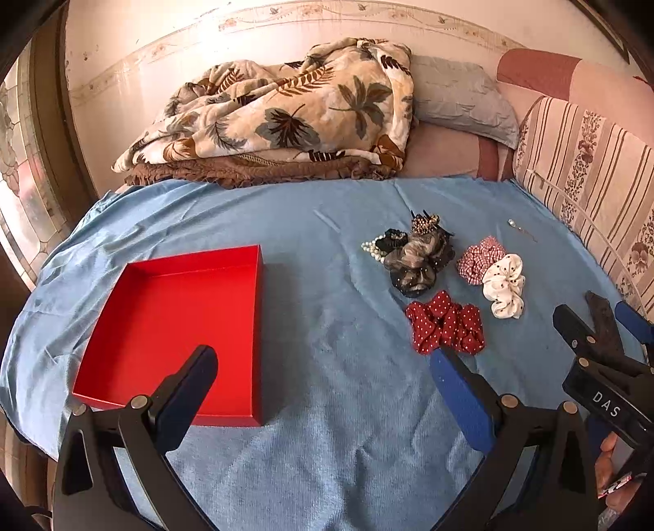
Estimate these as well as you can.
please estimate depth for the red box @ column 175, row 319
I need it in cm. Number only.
28.0

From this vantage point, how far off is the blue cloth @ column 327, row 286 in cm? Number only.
32.9

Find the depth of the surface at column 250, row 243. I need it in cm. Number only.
40.2

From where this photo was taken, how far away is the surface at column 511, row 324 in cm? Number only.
26.1

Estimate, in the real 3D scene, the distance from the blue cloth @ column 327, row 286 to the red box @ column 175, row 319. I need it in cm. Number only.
20.6

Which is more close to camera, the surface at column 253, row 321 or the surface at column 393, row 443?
surface at column 393, row 443

